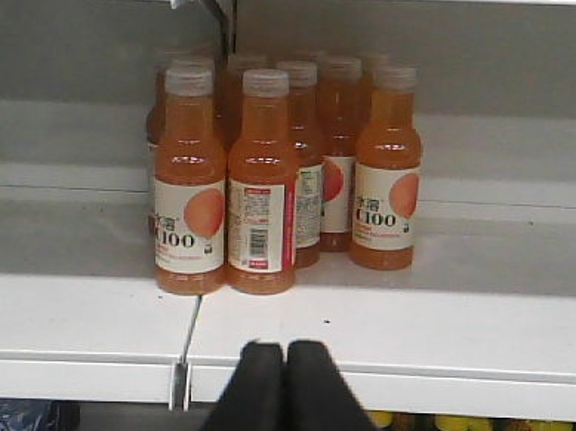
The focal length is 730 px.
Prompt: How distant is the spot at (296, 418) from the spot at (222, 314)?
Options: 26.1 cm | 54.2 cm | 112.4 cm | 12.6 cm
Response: 54.2 cm

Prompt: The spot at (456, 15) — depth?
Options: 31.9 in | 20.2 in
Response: 31.9 in

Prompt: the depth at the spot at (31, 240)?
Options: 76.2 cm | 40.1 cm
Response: 76.2 cm

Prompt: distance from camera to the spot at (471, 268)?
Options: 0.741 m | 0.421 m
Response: 0.741 m

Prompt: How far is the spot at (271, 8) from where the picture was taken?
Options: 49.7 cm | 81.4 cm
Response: 81.4 cm

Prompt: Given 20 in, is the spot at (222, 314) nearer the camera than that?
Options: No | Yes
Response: No

